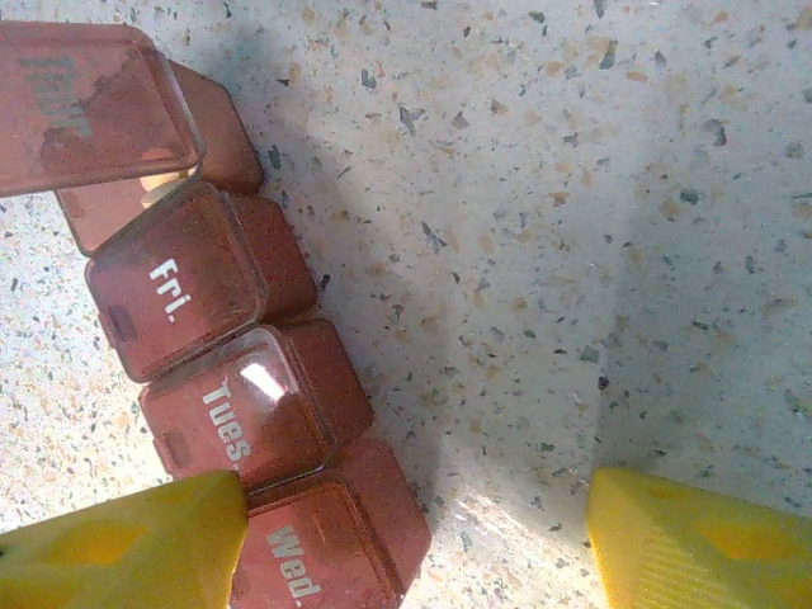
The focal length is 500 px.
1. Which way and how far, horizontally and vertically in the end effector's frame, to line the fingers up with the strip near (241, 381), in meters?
left by 0.032 meters / up by 0.020 meters
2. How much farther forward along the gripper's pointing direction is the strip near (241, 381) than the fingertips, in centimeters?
approximately 0.8 centimeters
